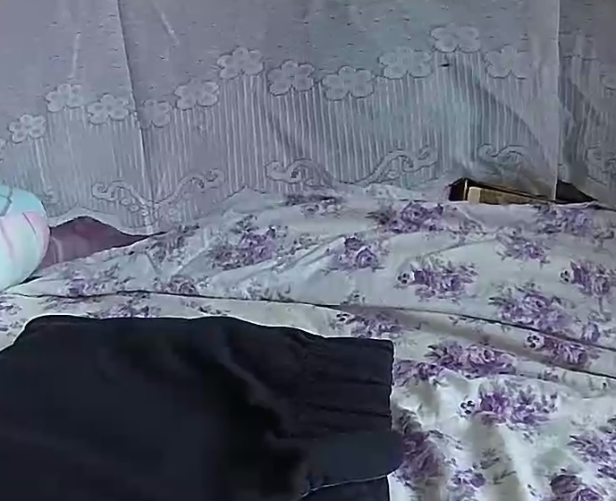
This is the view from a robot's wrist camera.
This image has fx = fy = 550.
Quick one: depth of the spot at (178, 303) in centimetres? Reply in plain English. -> I'd say 48.3 cm.
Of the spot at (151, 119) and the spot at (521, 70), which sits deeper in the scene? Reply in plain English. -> Farther: the spot at (151, 119)
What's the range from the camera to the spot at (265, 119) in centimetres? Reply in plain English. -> The camera is 58.3 cm from the spot at (265, 119).
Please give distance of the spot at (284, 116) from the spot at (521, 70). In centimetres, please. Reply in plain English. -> About 25.2 cm.
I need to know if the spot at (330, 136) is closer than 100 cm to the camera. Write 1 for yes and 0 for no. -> 1
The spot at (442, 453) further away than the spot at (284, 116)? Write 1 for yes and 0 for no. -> 0
